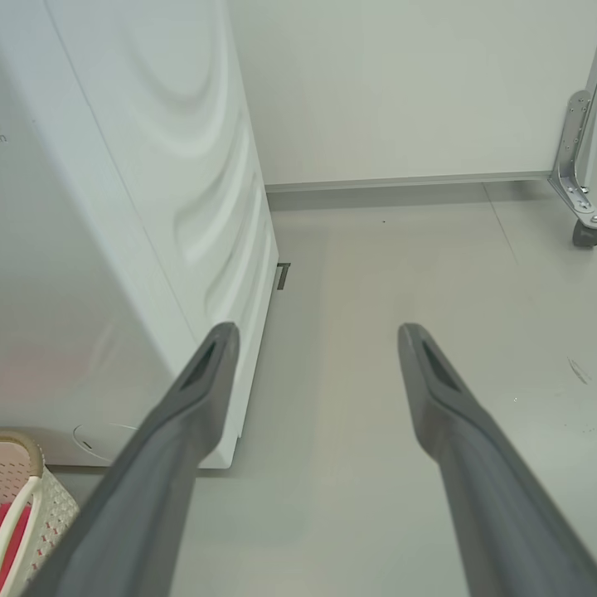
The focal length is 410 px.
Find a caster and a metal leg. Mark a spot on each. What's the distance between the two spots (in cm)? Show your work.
Caster: at (587, 235), depth: about 71.3 cm
Metal leg: at (572, 191), depth: about 77.9 cm
Gap in the image plane: about 10.2 cm
Depth gap = 77.9 - 71.3 = 6.6 cm
Total distance = sqrt(gap in the image plane^2 + depth gap^2) = sqrt(10.2^2 + 6.6^2) = 12.1 cm
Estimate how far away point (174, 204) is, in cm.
36.4
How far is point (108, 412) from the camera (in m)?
0.411
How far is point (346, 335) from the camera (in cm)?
67.0
